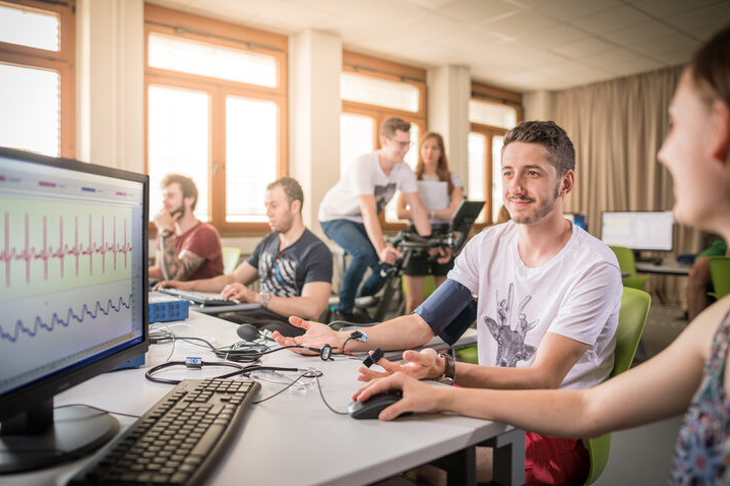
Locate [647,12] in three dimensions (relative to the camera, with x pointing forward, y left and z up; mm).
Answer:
(4911, -2590, 2114)

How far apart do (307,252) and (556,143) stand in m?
1.35

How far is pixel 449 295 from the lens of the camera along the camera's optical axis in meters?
1.52

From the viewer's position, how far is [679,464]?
0.67 m

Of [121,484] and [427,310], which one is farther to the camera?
[427,310]

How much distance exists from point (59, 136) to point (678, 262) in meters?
5.34

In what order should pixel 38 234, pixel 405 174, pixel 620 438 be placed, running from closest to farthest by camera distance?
pixel 38 234 → pixel 620 438 → pixel 405 174

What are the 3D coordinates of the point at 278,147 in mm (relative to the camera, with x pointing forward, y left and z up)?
(5414, 899, 981)

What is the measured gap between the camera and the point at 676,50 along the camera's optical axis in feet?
19.6

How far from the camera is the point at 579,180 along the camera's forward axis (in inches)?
305

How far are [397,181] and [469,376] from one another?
2761 mm

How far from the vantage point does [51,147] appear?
13.4 feet

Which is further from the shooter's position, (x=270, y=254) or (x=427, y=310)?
(x=270, y=254)

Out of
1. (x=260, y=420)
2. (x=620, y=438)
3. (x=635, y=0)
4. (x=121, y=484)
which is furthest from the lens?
(x=635, y=0)

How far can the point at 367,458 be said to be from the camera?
72 cm

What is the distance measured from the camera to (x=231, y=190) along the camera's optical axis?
5.09m

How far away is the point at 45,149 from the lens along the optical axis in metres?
4.03

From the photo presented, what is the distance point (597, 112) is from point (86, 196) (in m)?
7.67

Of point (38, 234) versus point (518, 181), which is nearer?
point (38, 234)

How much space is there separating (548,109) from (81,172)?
775 centimetres

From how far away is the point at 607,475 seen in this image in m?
2.07

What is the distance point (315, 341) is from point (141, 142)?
3.69m

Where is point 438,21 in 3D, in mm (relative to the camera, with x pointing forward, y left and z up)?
(5060, -703, 2111)
